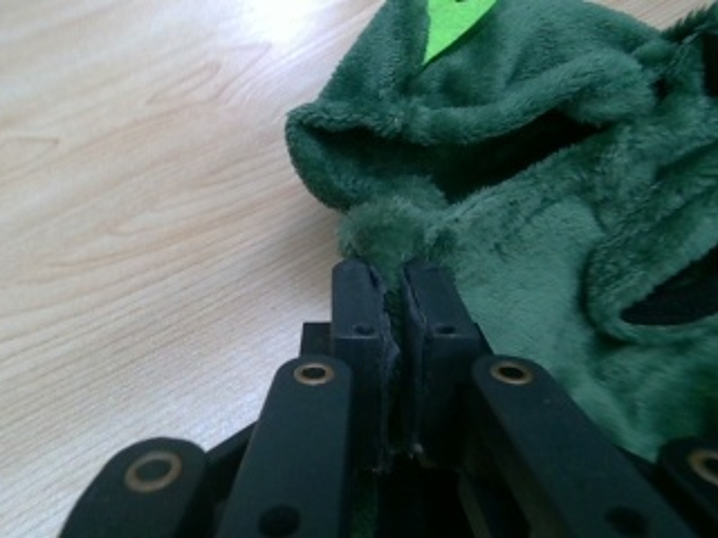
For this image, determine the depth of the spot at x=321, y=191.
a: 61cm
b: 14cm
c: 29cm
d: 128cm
b
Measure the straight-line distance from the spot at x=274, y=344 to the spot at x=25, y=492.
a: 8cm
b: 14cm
a
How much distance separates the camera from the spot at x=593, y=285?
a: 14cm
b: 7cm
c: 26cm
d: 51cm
a
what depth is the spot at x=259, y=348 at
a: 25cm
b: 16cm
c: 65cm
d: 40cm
b
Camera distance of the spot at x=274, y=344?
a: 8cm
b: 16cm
b
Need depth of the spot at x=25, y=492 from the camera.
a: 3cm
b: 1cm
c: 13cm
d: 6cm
c
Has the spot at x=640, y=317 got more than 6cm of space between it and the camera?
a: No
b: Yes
b
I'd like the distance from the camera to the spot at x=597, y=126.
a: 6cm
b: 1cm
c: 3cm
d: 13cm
d
